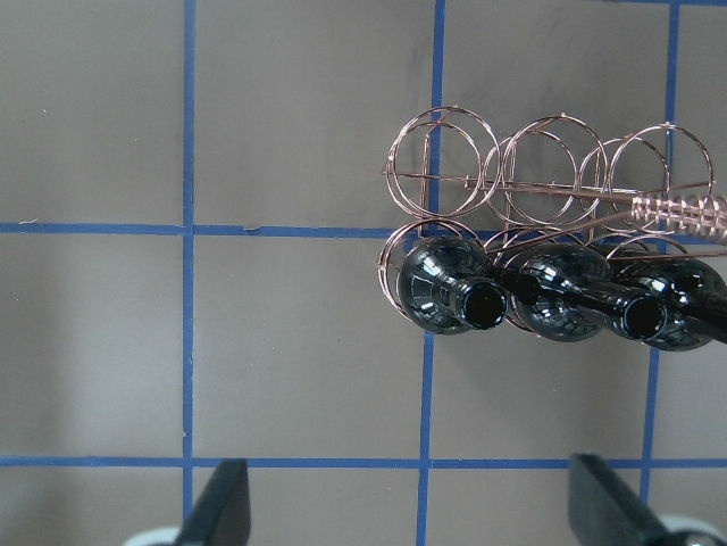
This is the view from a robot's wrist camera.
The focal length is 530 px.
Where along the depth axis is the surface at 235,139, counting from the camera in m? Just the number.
0.51
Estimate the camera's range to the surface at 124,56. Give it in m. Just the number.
0.50
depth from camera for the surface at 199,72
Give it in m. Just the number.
0.51
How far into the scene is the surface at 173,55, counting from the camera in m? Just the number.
0.51
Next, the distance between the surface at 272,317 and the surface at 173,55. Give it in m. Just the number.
0.27
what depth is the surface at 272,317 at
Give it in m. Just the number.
0.53
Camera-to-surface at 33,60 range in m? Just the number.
0.50
